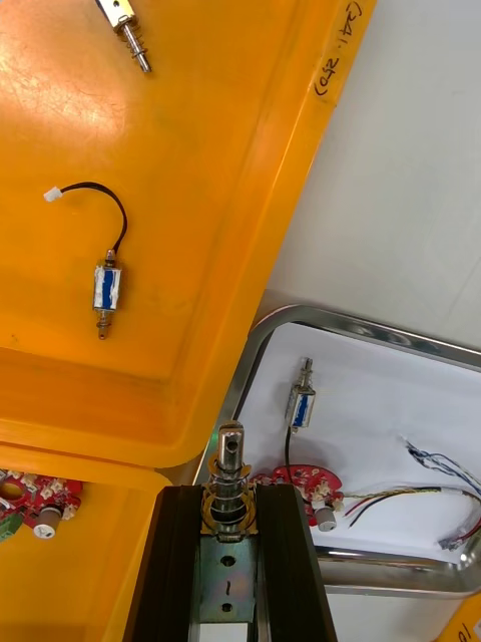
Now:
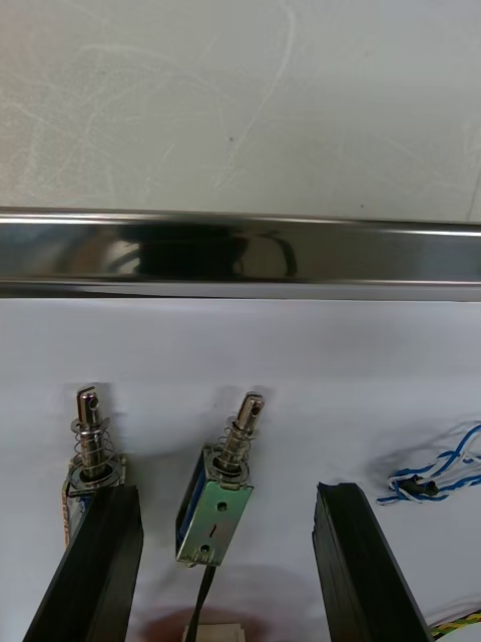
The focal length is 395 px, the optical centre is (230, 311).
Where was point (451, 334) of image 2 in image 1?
[423, 370]
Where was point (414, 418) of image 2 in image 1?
[402, 398]
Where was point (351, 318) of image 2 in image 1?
[394, 357]
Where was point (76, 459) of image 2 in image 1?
[293, 383]
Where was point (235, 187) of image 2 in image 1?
[374, 307]
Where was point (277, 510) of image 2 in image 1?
[345, 422]
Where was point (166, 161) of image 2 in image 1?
[358, 295]
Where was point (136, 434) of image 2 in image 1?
[313, 380]
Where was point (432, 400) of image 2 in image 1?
[410, 393]
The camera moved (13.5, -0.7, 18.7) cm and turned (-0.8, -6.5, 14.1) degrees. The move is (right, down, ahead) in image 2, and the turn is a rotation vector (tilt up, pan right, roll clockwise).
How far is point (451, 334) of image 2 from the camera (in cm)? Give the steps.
Same point in image 1: (423, 370)
Lens distortion: small
Without the rotation = (423, 370) rotated by (0.8, 6.5, -14.1) degrees = (490, 310)
Parallax in x = 490 − 451 = 39 px
Pixels from centre = 490 − 230 = 260 px
Depth = (focal length × move right − pixels from centre × move ahead) / parallax = (395 × 13.5 − 260 × 18.7) / 39 = (5332.5 − 4862) / 39 = 470.5 / 39 = 12.1 cm
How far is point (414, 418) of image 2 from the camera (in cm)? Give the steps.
Same point in image 1: (402, 398)
Lens distortion: small
Without the rotation = (402, 398) rotated by (0.8, 6.5, -14.1) degrees = (474, 345)
Parallax in y = 345 − 418 = -73 px
Pixels from centre = 345 − 311 = 34 px
Depth = (focal length × move down − pixels from centre × move ahead) / parallax = (395 × (-0.7) − 34 × 18.7) / (-73) = (-276.5 − 635.8) / (-73) = -912.3 / (-73) = 12.5 cm
